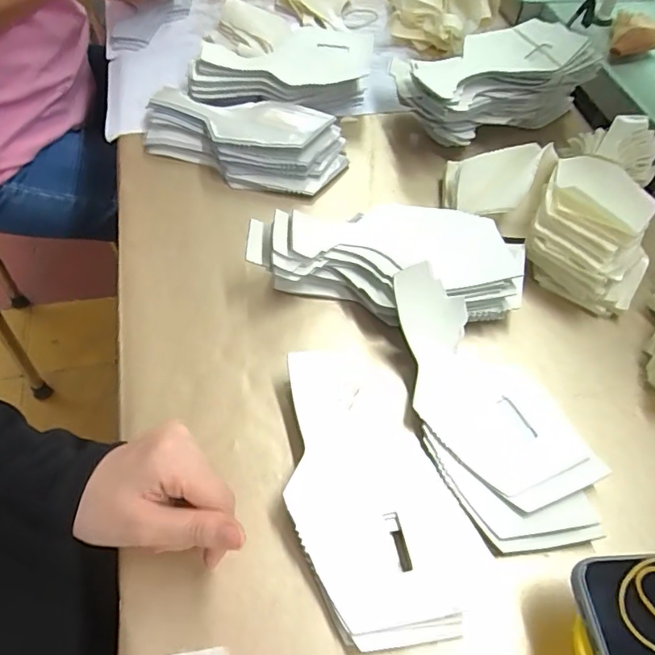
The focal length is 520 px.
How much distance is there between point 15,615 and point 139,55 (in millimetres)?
593

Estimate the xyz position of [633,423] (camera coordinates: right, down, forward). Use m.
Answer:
(0.232, 0.073, 0.397)

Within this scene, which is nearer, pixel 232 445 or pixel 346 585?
pixel 346 585

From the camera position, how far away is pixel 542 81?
0.507m

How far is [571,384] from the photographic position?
413mm

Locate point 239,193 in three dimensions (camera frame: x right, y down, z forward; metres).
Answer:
(-0.086, -0.131, 0.504)

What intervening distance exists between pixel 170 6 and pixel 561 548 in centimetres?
72.6

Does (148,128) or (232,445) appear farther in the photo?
(148,128)

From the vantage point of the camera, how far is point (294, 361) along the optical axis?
378 mm

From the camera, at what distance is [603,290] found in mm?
424

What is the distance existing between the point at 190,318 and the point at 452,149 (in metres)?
0.334

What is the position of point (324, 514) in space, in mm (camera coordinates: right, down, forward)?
(-2, 117, 327)

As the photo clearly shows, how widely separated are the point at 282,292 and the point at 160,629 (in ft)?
0.828

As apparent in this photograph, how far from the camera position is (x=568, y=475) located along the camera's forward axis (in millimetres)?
352

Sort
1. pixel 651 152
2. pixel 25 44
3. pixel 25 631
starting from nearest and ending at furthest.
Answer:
pixel 25 631 < pixel 651 152 < pixel 25 44

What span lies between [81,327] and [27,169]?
583 millimetres

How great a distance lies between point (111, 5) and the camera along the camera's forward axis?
64.6cm

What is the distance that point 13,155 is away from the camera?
64.2 centimetres

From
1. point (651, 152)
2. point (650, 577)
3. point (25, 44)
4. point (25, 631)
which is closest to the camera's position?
point (650, 577)

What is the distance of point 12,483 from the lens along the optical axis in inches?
11.75

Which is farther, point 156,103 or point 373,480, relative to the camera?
point 156,103

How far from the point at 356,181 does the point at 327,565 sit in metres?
0.360

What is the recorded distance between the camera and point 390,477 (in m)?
0.356
